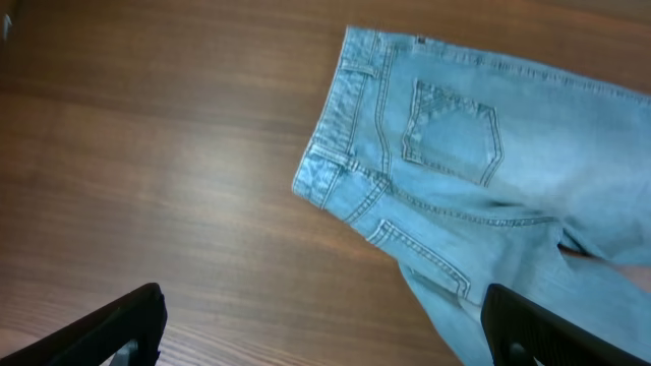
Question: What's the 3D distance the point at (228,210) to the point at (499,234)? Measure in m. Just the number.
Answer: 0.326

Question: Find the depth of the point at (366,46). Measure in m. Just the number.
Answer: 0.431

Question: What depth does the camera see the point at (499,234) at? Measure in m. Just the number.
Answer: 0.390

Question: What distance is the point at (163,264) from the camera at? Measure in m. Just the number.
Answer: 0.387

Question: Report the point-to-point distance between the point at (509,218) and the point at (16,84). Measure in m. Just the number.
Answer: 0.647

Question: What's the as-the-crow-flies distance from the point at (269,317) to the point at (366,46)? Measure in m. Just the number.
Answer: 0.358

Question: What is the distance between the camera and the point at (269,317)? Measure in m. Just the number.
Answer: 0.377

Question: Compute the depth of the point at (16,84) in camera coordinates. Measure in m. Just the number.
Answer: 0.427

